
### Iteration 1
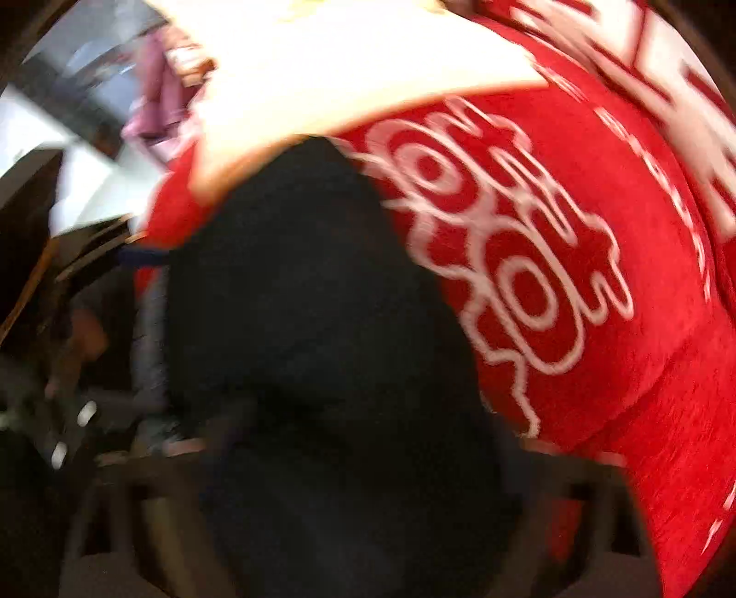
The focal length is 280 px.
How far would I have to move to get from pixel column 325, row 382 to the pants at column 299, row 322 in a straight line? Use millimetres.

28

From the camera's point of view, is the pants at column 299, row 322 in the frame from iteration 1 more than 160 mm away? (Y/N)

N

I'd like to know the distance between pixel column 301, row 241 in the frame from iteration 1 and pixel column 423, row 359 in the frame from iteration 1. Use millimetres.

79


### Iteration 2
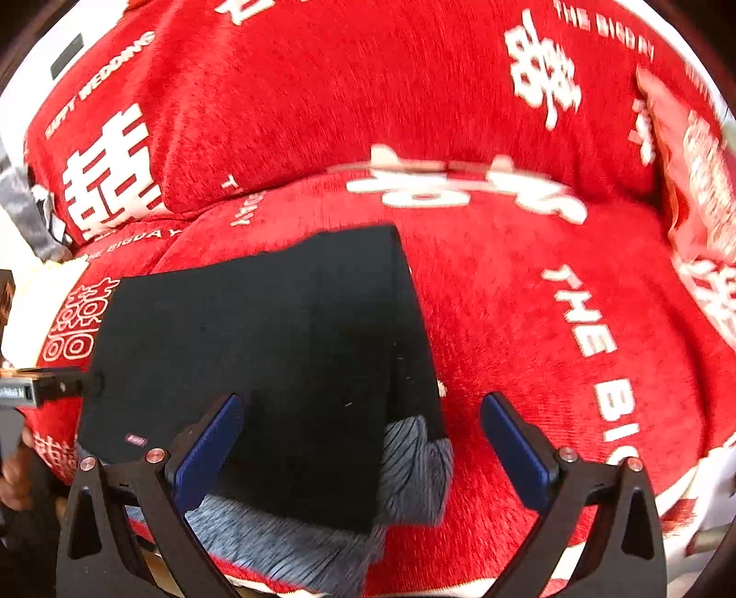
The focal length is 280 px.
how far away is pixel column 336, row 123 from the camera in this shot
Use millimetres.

343

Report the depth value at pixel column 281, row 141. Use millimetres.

362

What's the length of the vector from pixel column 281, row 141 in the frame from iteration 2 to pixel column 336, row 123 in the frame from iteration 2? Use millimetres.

87

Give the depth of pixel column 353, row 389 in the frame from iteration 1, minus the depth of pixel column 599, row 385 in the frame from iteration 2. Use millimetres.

-54

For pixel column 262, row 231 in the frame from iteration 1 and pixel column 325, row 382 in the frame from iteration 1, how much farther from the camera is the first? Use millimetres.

26

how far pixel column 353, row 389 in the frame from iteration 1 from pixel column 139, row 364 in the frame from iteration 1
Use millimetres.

108

